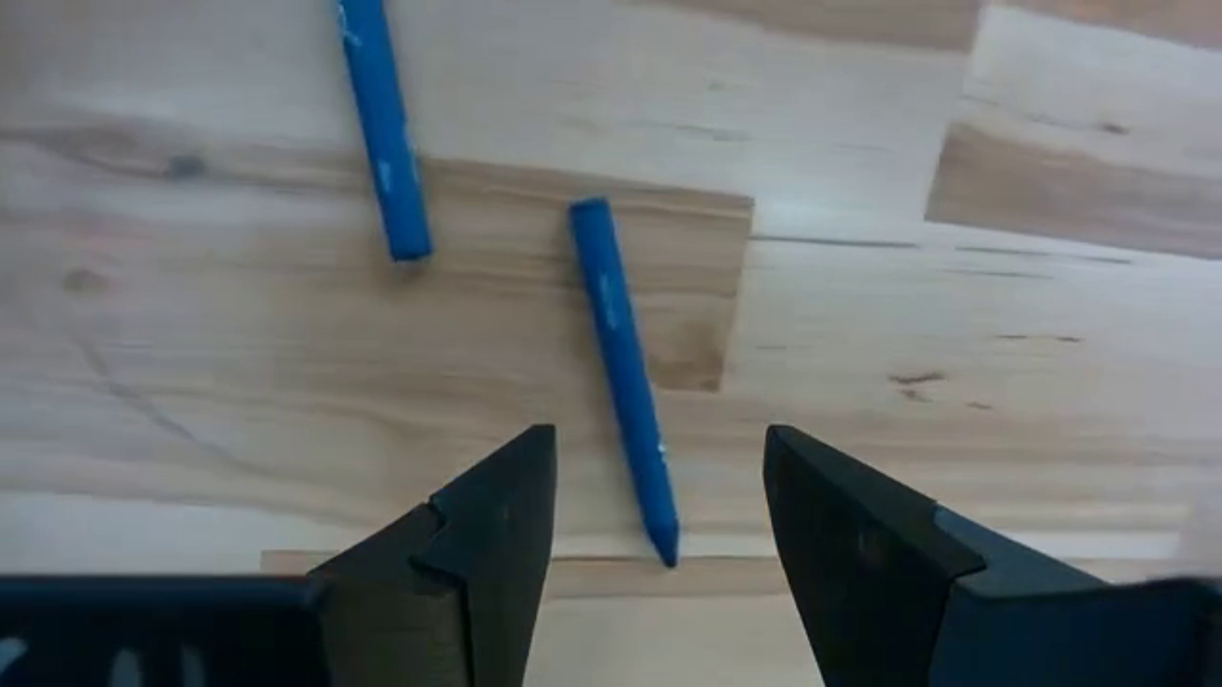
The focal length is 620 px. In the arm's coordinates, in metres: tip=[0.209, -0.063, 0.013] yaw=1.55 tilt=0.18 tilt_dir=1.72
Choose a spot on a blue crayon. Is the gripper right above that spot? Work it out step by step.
Blue crayon: at (592, 220)
Spot straight below the gripper: (640, 398)
Error right in the image ≈ -0.010 m
Error up in the image ≈ 0.039 m
Image right, in the arm's axes = (cos(yaw), sin(yaw)) = (cos(1.55), sin(1.55)) = (0.021, 1.000)
Image up, in the arm's axes = (-sin(yaw), cos(yaw)) = (-1.000, 0.021)
Move = error right × image right + error up × image up = -0.010 × (0.021, 1.000) + 0.039 × (-1.000, 0.021) = (-0.039, -0.009) m
New position = tip + move = (0.209, -0.063) + (-0.039, -0.009) = (0.170, -0.072) m
Distance to move = √((-0.039)² + (-0.009)²) = 0.040 m
Lined up (within 0.02 m)? 0.040 ≥ 0.02, so no
